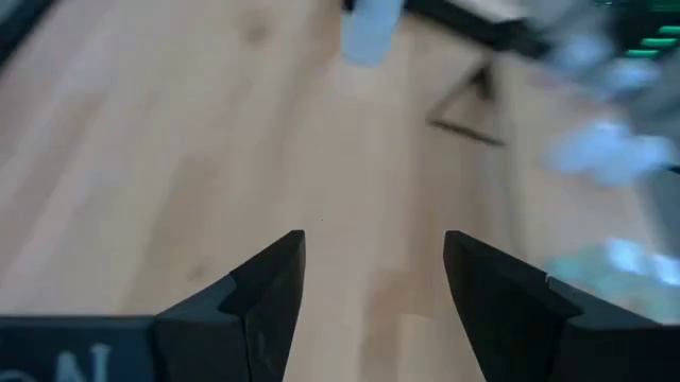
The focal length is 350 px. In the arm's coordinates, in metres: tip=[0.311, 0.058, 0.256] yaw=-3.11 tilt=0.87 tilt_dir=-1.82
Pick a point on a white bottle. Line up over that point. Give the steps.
White bottle: at (369, 24)
Spot straight below the gripper: (263, 323)
Offset right in the picture ≈ 0.016 m
Offset up in the picture ≈ 0.147 m
Picture right, in the arm's axes = (cos(yaw), sin(yaw)) = (cos(-3.11), sin(-3.11)) = (-1.000, -0.032)
Picture up, in the arm's axes = (-sin(yaw), cos(yaw)) = (0.032, -1.000)
Move = offset right · picture right + offset up · picture up = 0.016 · (-1.000, -0.032) + 0.147 · (0.032, -1.000) = (-0.011, -0.148) m
Goal = tip + move = (0.311, 0.058) + (-0.011, -0.148) = (0.300, -0.090) m
Distance to move = √((-0.011)² + (-0.148)²) = 0.148 m
Already lined up (within 0.02 m)? 0.148 ≥ 0.02, so no
